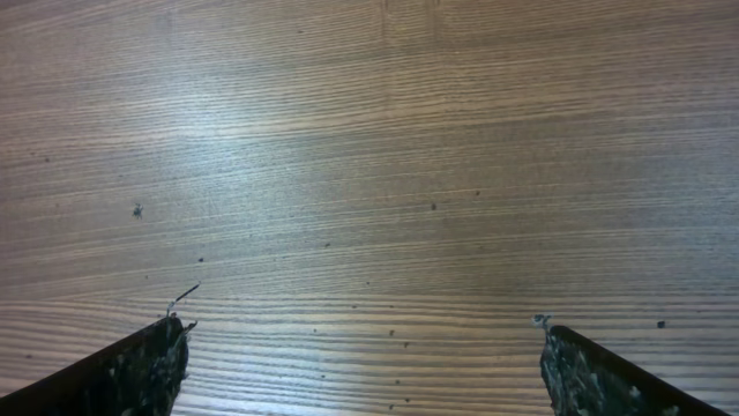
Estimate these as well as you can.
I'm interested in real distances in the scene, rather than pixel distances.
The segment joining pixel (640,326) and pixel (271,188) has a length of 0.280 m.
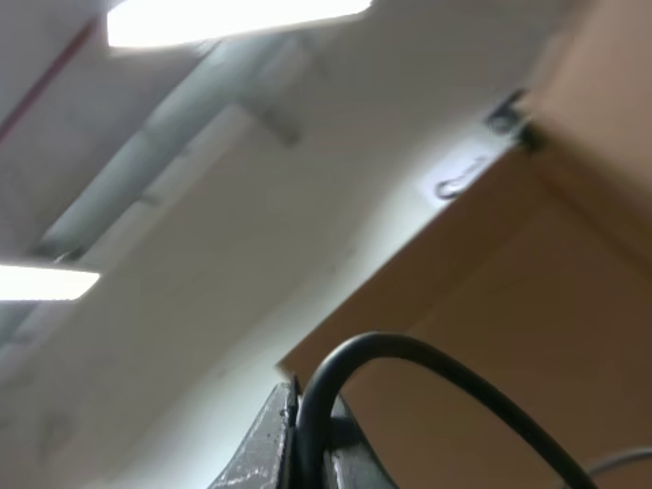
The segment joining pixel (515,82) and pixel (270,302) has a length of 1.732 m.
